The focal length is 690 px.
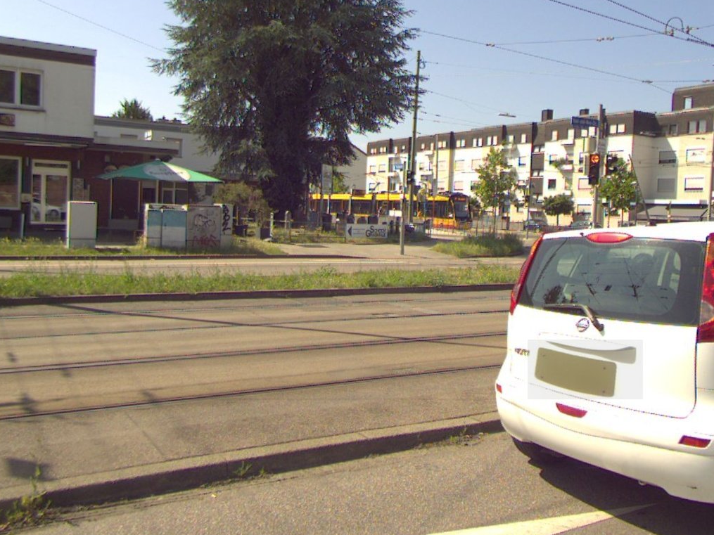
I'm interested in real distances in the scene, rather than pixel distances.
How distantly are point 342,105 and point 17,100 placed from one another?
15.7 m

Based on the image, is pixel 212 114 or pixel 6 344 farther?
pixel 212 114

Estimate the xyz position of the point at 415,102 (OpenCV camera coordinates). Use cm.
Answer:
(320, -879, 3821)

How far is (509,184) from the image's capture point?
256ft

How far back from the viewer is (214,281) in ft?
37.6

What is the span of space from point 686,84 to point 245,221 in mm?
57879

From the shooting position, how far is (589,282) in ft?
13.7

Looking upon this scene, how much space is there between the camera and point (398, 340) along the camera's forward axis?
319 inches

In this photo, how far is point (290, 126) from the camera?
37274 millimetres

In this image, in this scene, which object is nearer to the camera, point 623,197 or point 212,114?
point 212,114

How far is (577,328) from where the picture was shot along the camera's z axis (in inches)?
146

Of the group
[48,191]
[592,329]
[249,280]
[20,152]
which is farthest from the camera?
[48,191]

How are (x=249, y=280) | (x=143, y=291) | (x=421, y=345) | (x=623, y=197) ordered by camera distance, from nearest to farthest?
(x=421, y=345)
(x=143, y=291)
(x=249, y=280)
(x=623, y=197)

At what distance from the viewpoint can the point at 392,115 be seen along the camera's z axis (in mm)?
41108

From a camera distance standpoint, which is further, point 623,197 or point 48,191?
point 623,197

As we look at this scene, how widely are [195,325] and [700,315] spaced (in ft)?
20.5

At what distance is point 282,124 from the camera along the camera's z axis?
3701 cm

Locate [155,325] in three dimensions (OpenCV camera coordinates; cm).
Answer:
(-243, 66, 828)

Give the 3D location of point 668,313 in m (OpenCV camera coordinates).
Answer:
(1.49, 0.21, 3.40)

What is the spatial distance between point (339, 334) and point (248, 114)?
30208mm

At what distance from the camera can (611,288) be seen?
13.7 ft

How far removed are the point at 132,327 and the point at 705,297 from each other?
6484mm

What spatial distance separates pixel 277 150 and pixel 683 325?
117 ft
